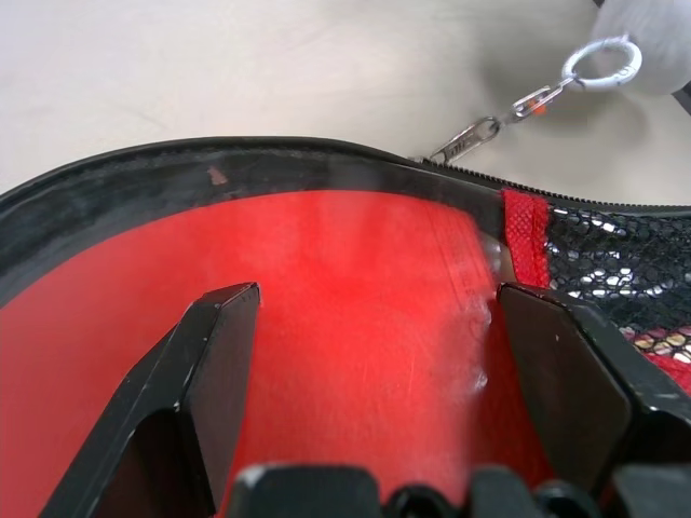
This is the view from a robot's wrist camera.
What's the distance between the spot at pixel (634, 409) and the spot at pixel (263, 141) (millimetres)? 112 millimeters.
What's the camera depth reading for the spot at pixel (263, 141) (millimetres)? 130 millimeters.
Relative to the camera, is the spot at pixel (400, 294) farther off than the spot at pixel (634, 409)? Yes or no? Yes.
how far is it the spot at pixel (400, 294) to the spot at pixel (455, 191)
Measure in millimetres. 35 millimeters.
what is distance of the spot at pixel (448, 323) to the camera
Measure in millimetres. 105 millimeters.
